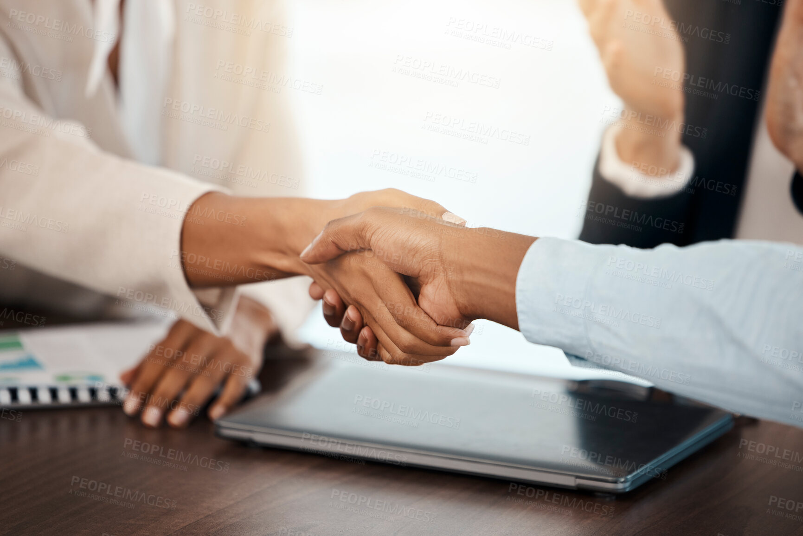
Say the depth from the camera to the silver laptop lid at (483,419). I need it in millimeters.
approximately 632 mm
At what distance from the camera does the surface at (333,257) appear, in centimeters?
approximately 62.9 cm
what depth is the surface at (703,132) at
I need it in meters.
approximately 0.854 m
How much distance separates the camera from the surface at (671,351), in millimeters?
approximately 523 mm
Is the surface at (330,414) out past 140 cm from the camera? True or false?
false
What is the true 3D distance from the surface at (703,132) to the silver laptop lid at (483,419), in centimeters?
approximately 40.2 cm
